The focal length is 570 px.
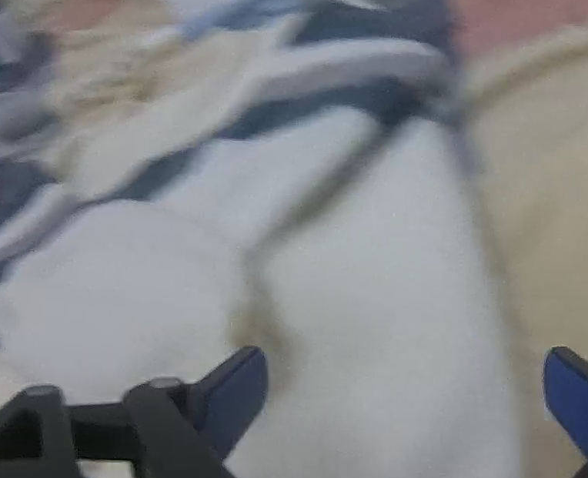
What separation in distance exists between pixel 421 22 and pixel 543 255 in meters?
0.331

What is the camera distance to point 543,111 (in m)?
0.309

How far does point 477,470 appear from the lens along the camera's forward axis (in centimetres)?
17.1

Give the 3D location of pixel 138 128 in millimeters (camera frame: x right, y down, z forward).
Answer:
(-168, -115, 593)

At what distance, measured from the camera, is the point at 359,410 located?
209mm

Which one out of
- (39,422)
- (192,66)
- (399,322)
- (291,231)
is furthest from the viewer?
(192,66)

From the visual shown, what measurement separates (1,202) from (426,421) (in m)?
0.647

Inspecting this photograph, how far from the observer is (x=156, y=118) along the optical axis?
586mm

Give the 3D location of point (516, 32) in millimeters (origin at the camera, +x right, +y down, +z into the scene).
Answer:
(170, -165, 408)

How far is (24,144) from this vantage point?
2.511 ft

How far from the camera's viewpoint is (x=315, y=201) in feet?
1.029

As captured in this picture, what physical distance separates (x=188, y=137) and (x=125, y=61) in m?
0.311

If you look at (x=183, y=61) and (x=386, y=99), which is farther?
(x=183, y=61)

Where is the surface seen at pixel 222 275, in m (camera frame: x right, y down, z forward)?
(-0.038, 0.019, 0.306)

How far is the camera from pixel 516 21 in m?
0.421

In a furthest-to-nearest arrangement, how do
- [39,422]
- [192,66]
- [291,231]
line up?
[192,66] > [291,231] > [39,422]

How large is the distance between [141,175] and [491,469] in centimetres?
42.1

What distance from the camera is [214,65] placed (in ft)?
1.989

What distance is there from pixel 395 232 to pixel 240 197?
11.8 cm

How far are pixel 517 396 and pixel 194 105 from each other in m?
0.456

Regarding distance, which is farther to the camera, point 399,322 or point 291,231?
point 291,231

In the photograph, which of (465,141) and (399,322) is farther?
(465,141)

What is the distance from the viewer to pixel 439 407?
19.2cm
